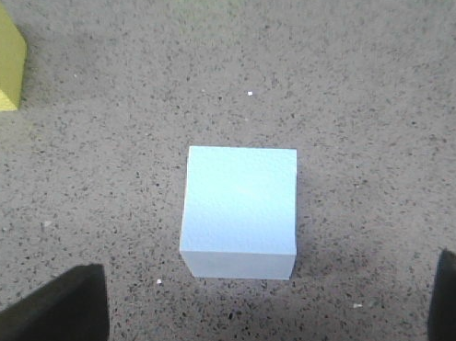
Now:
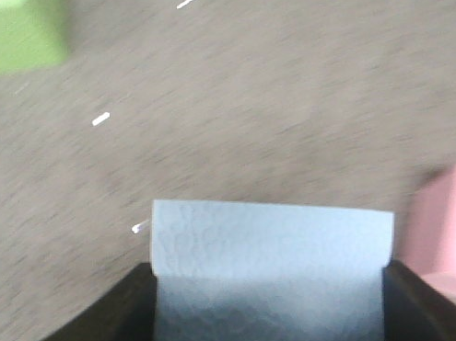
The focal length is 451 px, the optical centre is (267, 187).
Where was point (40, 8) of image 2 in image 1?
out of view
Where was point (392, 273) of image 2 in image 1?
on the gripper
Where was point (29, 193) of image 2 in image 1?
[213, 73]
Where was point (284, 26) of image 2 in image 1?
out of view
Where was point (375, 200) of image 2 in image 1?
out of view
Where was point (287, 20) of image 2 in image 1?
out of view
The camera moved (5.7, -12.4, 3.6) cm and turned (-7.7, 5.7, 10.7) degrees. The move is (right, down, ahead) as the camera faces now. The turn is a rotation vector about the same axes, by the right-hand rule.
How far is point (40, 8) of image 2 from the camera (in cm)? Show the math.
In image 1: out of view, so can't triangulate
Depth by eye: about 28.0 cm
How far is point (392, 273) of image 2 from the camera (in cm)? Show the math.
In image 1: it moves with the camera, so can't triangulate
Depth by eye: about 10.6 cm
